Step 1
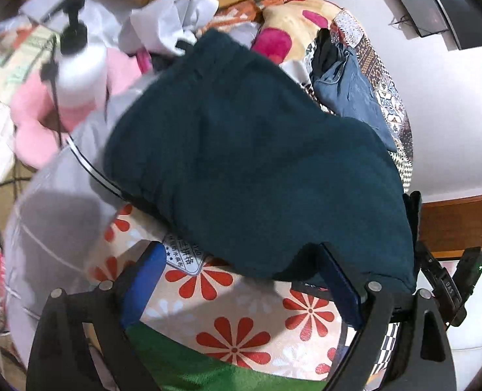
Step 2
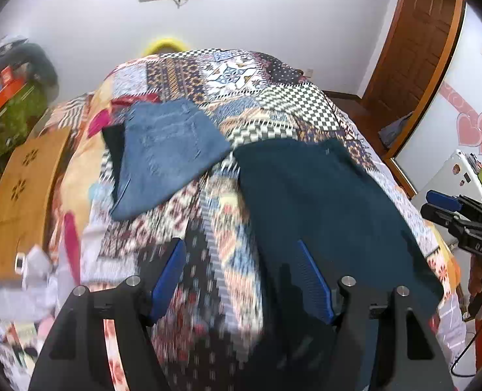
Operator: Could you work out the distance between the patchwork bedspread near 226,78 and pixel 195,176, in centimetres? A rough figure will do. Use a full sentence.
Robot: The vector from the patchwork bedspread near 226,78 to pixel 195,176 has a length of 44 centimetres.
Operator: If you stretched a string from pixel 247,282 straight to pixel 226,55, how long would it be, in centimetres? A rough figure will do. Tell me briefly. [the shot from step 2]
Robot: Straight-line distance, pixel 247,282 to pixel 226,55: 75 centimetres.
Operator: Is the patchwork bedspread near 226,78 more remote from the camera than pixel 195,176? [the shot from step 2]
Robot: yes
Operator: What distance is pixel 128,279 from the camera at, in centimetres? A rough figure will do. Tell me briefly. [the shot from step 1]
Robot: Pixel 128,279 is at a depth of 7 centimetres.
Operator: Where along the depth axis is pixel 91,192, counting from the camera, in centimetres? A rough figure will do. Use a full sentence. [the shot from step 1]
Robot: From the look of it, pixel 91,192 is 11 centimetres from the camera.
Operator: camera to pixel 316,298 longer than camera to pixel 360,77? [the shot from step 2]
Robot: no
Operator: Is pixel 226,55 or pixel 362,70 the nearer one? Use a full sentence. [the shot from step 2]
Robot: Comparing how far pixel 226,55 and pixel 362,70 are from the camera, the nearer is pixel 226,55.
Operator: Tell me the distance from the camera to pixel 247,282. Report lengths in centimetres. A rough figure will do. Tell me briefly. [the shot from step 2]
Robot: The depth of pixel 247,282 is 19 centimetres.
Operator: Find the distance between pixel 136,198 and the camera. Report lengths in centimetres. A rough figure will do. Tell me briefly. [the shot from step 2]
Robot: Looking through the camera, pixel 136,198 is about 32 centimetres away.
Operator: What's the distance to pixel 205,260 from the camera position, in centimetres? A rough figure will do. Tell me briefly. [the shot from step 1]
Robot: The distance from the camera to pixel 205,260 is 12 centimetres.
